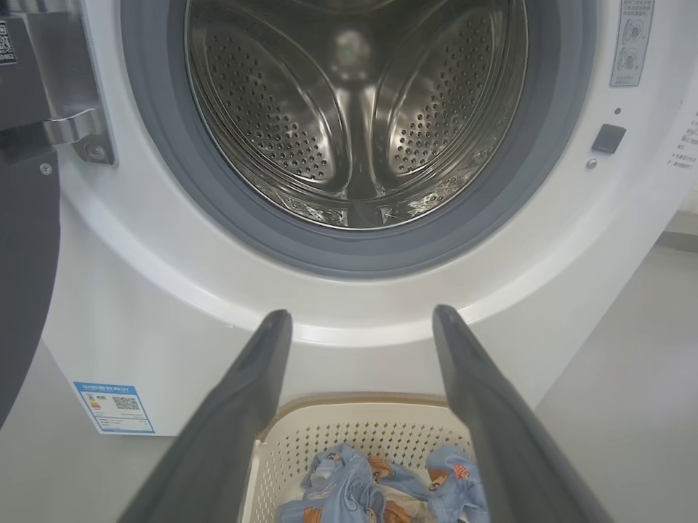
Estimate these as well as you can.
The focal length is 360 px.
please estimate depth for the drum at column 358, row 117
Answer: The drum at column 358, row 117 sits 0.609 m from the camera.
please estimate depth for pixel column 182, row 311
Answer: Pixel column 182, row 311 sits 0.353 m from the camera.
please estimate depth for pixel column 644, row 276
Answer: Pixel column 644, row 276 sits 1.061 m from the camera.
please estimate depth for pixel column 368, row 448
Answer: Pixel column 368, row 448 sits 0.476 m from the camera.
